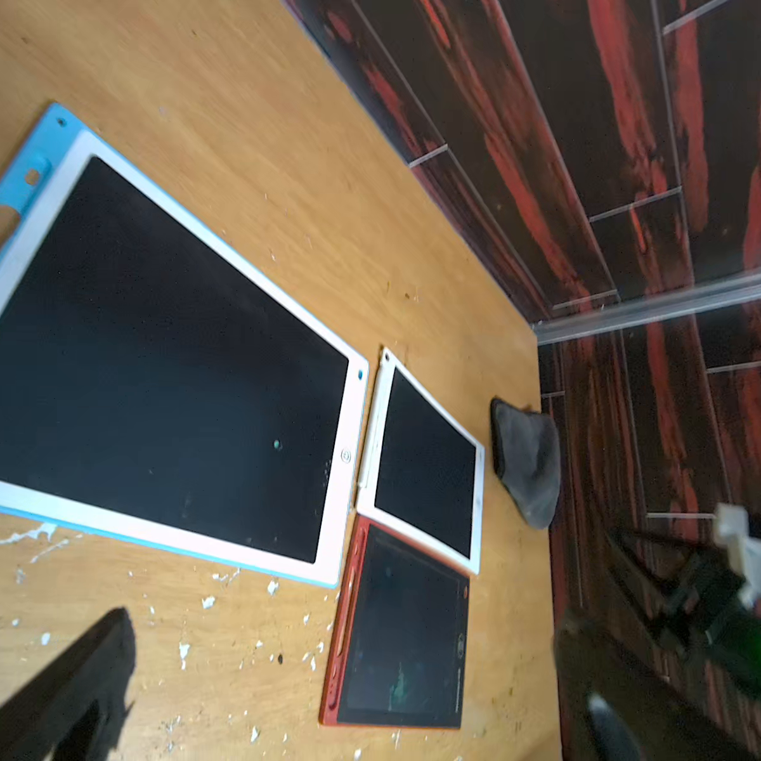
### What's the distance between the gripper's fingertips and the white-framed tablet seen at x=132, y=355?
[1] 0.199 metres [2] 0.116 metres
1

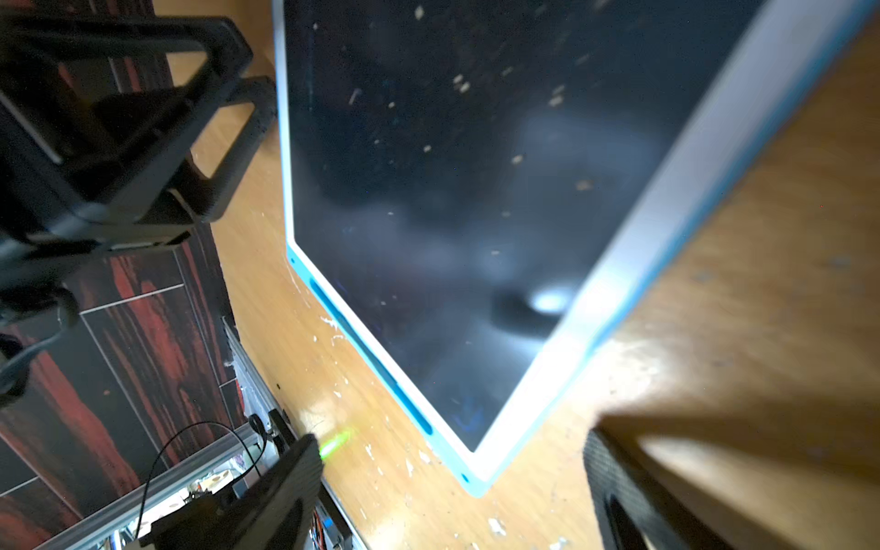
### What's the distance between the gripper's fingertips and the tablet seen at x=514, y=150?
[1] 0.038 metres [2] 0.404 metres [3] 0.084 metres [4] 0.184 metres
3

